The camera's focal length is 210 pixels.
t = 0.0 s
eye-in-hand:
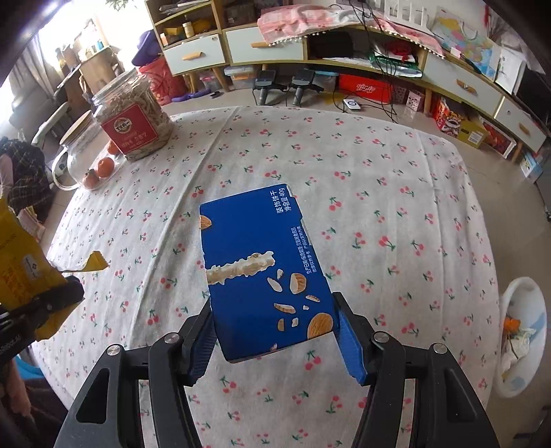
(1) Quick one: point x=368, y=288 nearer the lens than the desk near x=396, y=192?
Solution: yes
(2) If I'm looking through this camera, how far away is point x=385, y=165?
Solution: Estimated at 8.8 in.
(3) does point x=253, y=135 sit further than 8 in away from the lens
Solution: yes
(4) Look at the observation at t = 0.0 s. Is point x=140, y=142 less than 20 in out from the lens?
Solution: yes
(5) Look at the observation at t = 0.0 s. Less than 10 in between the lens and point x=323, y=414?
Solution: yes
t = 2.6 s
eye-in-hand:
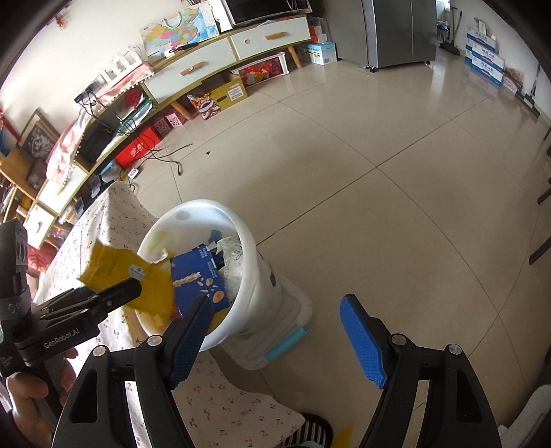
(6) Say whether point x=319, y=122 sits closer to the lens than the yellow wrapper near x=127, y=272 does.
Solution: no
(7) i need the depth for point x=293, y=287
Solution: 14.7 in.
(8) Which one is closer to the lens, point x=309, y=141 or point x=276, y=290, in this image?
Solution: Looks like point x=276, y=290.
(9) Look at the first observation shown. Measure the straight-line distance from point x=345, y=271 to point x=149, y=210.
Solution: About 9.3 in, straight-line.
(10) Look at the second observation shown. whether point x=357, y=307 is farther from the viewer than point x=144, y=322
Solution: no
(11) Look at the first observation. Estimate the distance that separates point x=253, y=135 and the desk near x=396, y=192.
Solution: The distance is about 7.9 in.
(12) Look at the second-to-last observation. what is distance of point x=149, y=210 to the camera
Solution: Estimated at 9.1 in.
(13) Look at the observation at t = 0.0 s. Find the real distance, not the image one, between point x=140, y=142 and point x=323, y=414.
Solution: ~16.5 in
